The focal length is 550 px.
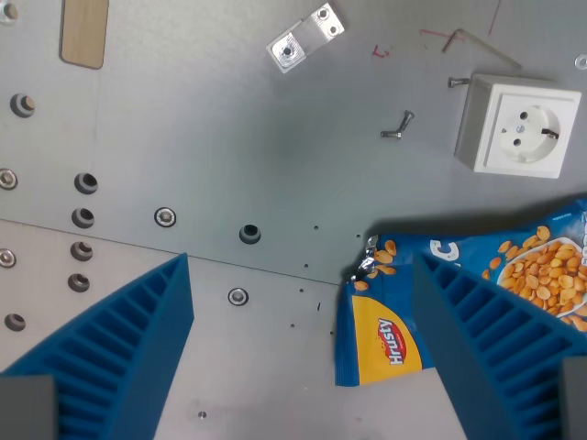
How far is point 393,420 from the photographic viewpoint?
627 mm

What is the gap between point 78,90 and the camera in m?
0.462

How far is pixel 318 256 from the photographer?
21.02 inches

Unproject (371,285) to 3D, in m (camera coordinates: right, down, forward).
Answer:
(0.069, 0.055, 0.511)

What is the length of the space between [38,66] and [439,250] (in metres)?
0.369

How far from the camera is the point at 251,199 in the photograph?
0.507m

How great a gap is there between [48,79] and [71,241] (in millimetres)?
150

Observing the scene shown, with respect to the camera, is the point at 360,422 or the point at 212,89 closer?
the point at 212,89

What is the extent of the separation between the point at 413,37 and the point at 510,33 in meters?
0.078

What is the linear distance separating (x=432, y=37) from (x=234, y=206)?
222 millimetres

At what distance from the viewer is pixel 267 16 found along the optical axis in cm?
43.9

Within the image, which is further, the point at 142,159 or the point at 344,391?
the point at 344,391

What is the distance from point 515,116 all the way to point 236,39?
22.9cm

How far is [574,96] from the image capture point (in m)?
0.420

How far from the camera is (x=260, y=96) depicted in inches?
18.34

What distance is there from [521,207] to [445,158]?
9.0 cm

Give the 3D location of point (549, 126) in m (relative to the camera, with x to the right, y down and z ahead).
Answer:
(0.199, -0.078, 0.440)

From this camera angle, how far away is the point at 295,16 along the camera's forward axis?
0.439 metres

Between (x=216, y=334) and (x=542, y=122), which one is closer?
(x=542, y=122)

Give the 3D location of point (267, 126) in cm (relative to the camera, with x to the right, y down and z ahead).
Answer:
(-2.5, -8.6, 47.8)

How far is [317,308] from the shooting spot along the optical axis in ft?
1.838
